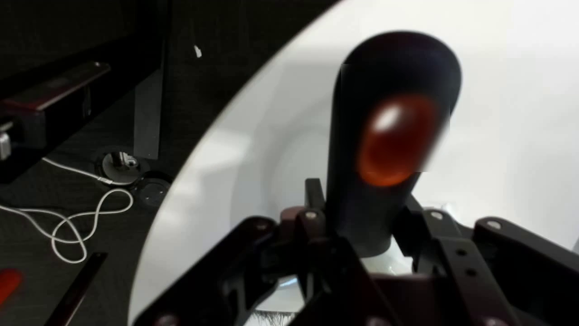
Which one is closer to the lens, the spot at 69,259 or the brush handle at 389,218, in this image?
The brush handle at 389,218 is the nearer one.
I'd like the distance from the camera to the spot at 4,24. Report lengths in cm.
It's 85.5 cm away.
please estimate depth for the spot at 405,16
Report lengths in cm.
Around 21.2 cm.
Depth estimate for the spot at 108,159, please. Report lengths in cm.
Its depth is about 102.3 cm.
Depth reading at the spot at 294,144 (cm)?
The spot at 294,144 sits about 24.1 cm away.
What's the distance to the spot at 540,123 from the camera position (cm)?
It's about 25.7 cm away.
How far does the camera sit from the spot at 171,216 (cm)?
Approximately 26.4 cm.
